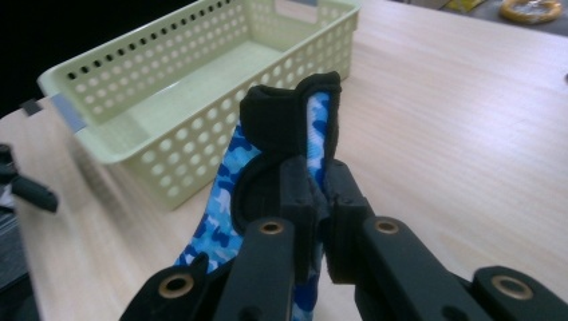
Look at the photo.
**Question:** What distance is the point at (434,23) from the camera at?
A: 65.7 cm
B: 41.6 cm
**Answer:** B

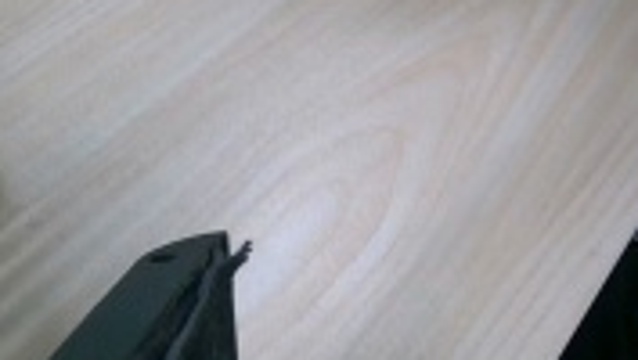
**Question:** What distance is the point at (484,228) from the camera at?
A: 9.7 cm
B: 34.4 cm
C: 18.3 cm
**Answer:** C

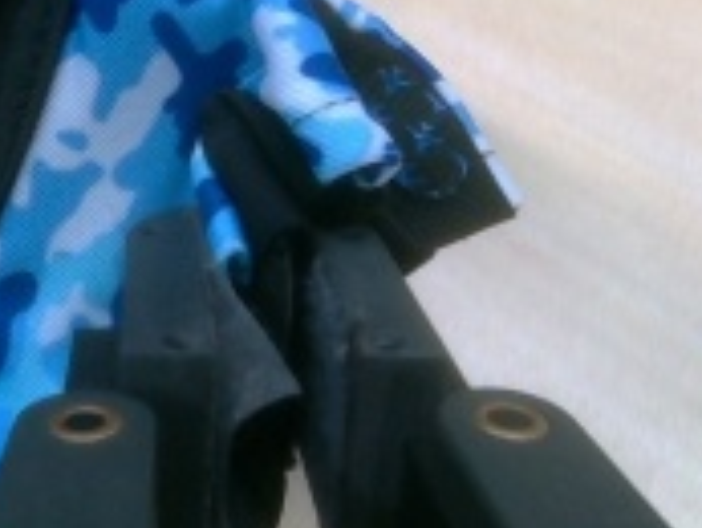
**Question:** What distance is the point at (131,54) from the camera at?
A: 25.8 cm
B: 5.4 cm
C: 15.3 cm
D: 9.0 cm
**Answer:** D

